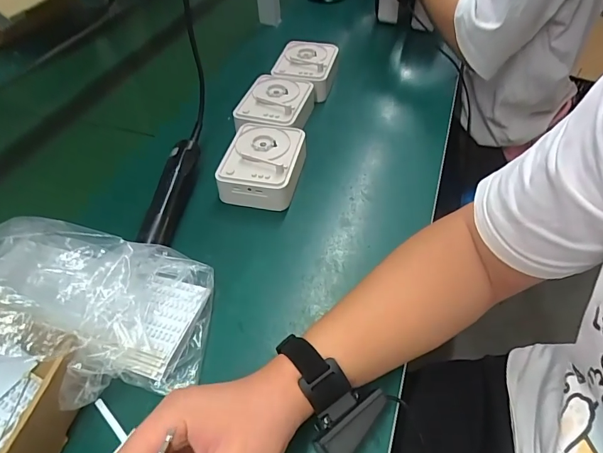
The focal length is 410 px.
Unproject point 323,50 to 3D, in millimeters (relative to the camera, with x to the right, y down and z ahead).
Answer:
(38, -311, 720)

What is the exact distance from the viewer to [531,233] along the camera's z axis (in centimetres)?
33.1

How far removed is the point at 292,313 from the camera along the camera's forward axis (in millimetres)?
444

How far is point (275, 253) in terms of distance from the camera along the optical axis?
49.8cm

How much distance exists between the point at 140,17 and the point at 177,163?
767 mm

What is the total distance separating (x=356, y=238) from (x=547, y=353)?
0.807 ft

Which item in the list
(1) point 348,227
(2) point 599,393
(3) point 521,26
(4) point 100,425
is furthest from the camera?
(3) point 521,26

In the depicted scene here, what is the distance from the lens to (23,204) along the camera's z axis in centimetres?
64.5

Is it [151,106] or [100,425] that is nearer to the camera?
[100,425]

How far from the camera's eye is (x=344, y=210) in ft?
1.756

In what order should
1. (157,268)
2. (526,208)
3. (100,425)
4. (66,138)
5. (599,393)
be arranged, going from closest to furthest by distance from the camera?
(599,393) → (526,208) → (100,425) → (157,268) → (66,138)

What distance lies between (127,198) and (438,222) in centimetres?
50.9

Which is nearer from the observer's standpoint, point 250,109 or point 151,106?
point 250,109

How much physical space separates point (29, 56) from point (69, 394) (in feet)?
3.121

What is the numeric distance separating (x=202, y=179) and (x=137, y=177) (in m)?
0.173

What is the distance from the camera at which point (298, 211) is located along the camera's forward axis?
0.537m

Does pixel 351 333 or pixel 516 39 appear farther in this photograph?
pixel 516 39

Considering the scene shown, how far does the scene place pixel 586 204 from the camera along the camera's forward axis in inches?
11.18

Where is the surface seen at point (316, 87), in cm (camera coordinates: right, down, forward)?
(2.5, -22.6, 66.4)

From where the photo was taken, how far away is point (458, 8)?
61.1cm

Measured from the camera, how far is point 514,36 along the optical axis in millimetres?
598

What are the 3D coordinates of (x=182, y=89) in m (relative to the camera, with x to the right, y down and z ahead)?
(-0.317, -0.364, 1.089)

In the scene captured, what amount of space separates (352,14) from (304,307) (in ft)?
2.721
